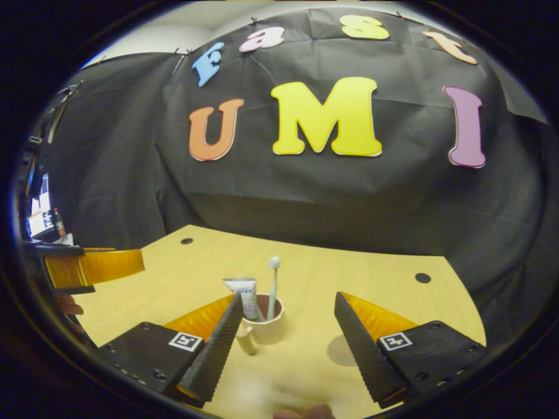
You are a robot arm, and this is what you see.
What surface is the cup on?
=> a light wooden table
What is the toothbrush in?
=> a cup
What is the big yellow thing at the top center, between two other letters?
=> a letter M
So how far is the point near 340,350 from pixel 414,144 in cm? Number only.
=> 58.7
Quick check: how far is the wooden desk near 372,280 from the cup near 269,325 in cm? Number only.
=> 32.5
